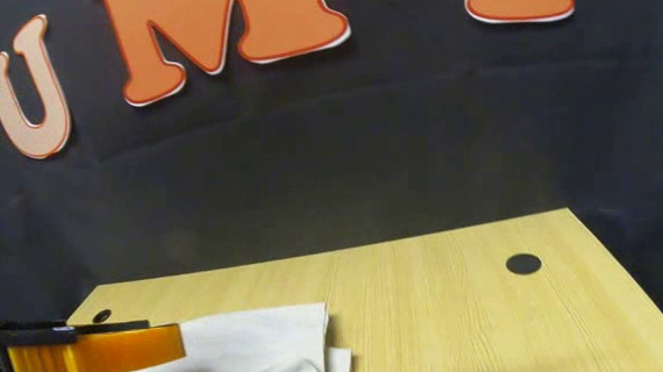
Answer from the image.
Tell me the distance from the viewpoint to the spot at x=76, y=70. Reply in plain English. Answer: The spot at x=76, y=70 lies at roughly 19.6 in from the camera.
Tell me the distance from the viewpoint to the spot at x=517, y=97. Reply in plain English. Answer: The spot at x=517, y=97 lies at roughly 18.3 in from the camera.
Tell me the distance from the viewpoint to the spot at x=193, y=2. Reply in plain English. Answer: The spot at x=193, y=2 lies at roughly 17.2 in from the camera.
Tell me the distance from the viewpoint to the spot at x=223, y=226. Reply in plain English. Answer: The spot at x=223, y=226 lies at roughly 25.4 in from the camera.
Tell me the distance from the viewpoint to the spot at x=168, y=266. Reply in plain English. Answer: The spot at x=168, y=266 lies at roughly 28.1 in from the camera.
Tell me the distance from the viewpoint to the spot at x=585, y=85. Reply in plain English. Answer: The spot at x=585, y=85 lies at roughly 17.0 in from the camera.
